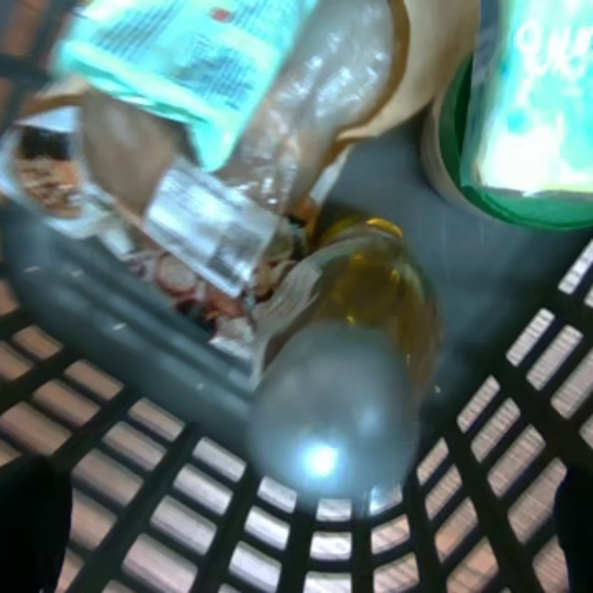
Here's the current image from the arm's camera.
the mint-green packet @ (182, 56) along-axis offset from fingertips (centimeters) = 12
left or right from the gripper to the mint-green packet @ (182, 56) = left
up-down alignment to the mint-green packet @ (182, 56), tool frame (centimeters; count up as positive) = 7
